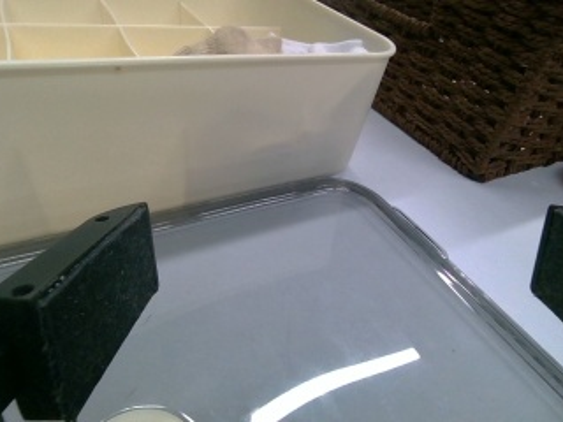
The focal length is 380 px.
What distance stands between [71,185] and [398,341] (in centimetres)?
14.1

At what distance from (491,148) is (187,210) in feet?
0.616

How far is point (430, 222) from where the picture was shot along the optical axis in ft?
0.689

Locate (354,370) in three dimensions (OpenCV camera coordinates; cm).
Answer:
(2.6, 5.7, 13.6)

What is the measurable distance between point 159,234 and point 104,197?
28mm

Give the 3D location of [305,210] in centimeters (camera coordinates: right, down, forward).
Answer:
(1.3, 0.0, 20.2)

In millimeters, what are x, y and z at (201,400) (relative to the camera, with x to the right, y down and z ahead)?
(-25, 60, 122)

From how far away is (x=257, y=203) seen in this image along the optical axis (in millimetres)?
201

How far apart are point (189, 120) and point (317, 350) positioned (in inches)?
4.06

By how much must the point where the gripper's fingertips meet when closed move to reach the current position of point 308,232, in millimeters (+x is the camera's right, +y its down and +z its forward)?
(-3, 5, 78)

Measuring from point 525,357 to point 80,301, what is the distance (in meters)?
0.163

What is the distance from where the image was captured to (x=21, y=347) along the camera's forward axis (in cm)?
5.7

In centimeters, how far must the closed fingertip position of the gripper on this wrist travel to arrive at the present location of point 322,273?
6.2

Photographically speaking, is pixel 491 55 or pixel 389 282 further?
pixel 491 55

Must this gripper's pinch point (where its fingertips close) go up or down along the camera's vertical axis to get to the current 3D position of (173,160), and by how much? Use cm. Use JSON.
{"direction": "up", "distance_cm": 2.8}

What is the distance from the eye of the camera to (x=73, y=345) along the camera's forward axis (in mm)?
63

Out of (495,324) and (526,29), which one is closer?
(495,324)

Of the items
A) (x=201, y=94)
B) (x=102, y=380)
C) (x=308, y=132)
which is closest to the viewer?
(x=102, y=380)

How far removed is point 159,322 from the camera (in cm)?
14.1

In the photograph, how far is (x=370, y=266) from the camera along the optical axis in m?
0.177

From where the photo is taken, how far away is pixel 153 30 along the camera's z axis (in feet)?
0.811

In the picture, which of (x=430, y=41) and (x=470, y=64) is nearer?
(x=470, y=64)

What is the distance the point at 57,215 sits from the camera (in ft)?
0.516

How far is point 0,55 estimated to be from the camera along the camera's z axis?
218 millimetres

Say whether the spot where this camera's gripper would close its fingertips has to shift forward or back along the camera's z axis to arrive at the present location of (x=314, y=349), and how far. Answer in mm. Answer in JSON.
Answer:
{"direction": "forward", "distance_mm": 29}

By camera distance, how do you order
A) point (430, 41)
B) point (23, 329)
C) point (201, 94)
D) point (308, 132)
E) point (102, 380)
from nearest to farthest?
1. point (23, 329)
2. point (102, 380)
3. point (201, 94)
4. point (308, 132)
5. point (430, 41)

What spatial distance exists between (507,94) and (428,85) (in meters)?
0.060
